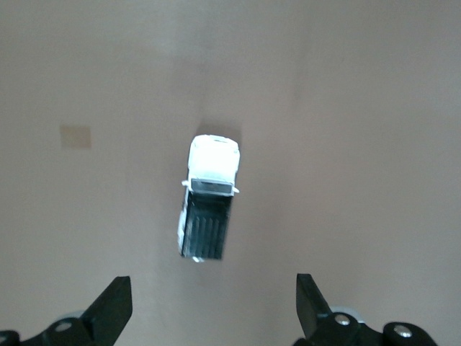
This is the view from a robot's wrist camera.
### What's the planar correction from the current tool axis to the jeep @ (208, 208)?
1.4 centimeters left, 2.0 centimeters up

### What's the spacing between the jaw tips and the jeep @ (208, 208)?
11.6 centimeters

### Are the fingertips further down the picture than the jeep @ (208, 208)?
yes

